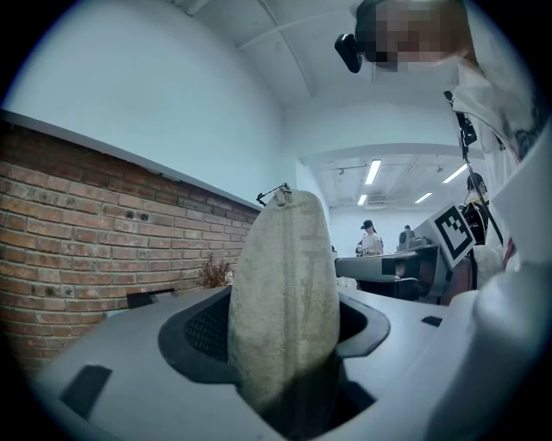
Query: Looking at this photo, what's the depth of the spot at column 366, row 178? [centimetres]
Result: Around 300.7 cm
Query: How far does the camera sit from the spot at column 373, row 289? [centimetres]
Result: Around 12.4 cm
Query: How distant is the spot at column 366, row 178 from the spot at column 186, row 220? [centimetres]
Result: Around 398.5 cm
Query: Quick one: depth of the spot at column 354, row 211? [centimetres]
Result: Around 449.3 cm
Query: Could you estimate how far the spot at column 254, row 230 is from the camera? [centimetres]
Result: Around 9.2 cm
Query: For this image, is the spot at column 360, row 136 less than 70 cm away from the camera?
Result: No
